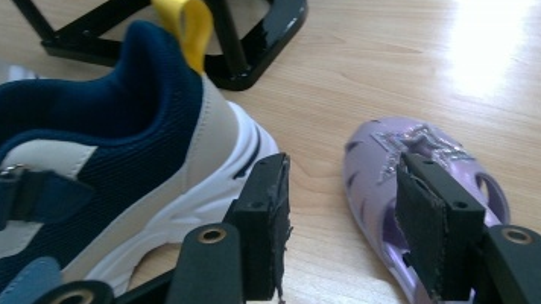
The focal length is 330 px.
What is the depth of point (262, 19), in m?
0.339
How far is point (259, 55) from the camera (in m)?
0.293
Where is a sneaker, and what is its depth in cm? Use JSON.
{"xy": [129, 149], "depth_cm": 13.6}
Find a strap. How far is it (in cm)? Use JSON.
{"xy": [41, 196], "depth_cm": 12.3}
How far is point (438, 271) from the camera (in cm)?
7.6
